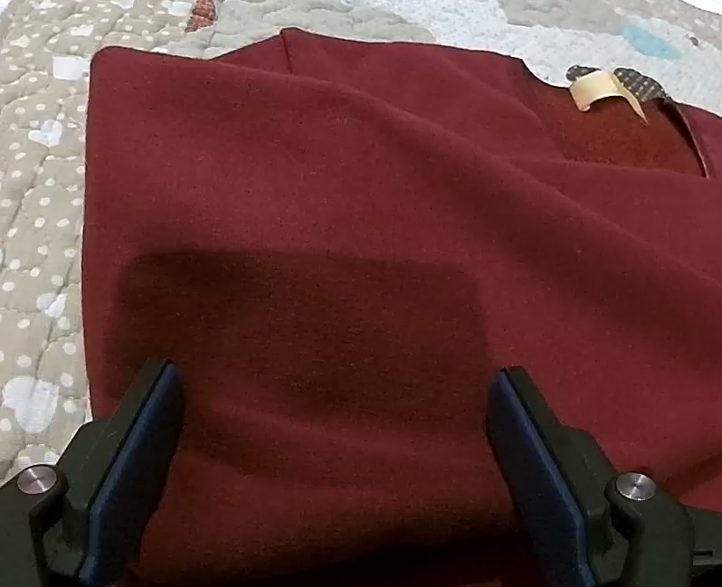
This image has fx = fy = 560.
(1) In this picture, how far from the camera is the surface at column 632, row 93? No need to be exact.
Solution: Close to 0.27 m.
(2) How far is the surface at column 389, row 345 away from the surface at column 25, row 240? No need to be exact.
Solution: I'd say 0.10 m.
(3) the surface at column 479, row 327 further from lens than the surface at column 375, row 142
Solution: nope
(4) Guess how far the surface at column 712, row 72 is from the lens. No need to be exact.
Solution: 0.33 m.
(5) How far from the camera would you say the surface at column 202, row 123 is? No need to be exact.
Solution: Its depth is about 0.14 m.
(6) Estimate how far from the lens the surface at column 389, row 345 is. No need to be exact.
Solution: That's 0.12 m.
(7) Are the camera and the surface at column 25, row 240 separated by more than 0.2 m?
Solution: nope
